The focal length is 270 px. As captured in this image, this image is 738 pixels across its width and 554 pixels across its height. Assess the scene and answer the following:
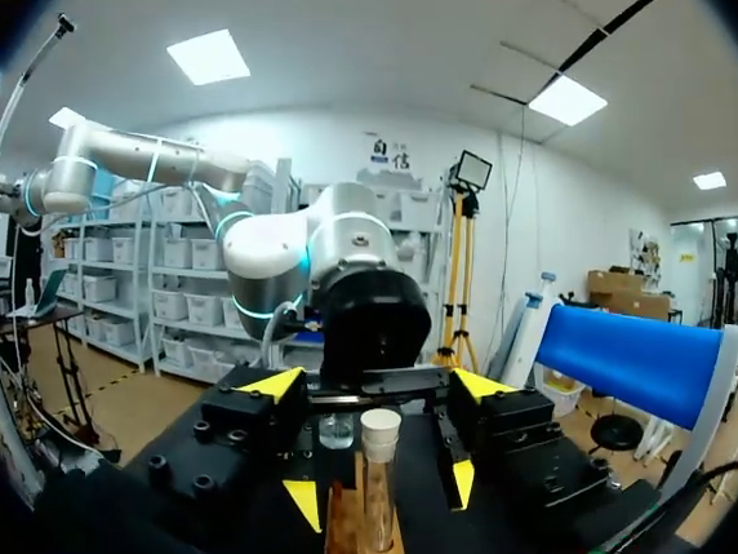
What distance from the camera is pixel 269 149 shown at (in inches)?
90.35

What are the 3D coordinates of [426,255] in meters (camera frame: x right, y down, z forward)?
(0.491, -0.189, 2.293)

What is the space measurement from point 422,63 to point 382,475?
2335 millimetres

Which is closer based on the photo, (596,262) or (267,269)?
(267,269)

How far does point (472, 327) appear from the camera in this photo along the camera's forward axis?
7.928 ft

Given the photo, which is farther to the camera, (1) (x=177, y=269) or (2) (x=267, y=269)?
(1) (x=177, y=269)

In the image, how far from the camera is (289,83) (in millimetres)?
1914

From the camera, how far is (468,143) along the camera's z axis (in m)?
2.401

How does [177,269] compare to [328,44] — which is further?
[177,269]

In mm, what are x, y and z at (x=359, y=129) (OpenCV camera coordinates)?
(-104, -1407, 2338)

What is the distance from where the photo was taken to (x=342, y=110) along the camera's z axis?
232.5cm

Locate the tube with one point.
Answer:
(377, 491)

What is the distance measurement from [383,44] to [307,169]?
4.281ft

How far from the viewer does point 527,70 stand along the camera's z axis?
1.365 metres

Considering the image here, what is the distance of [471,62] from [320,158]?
157.1 cm

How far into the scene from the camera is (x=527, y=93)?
165.7 cm

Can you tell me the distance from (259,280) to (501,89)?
2481mm

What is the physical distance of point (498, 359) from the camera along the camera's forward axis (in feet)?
1.024

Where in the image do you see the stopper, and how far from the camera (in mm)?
[381, 430], 123 mm
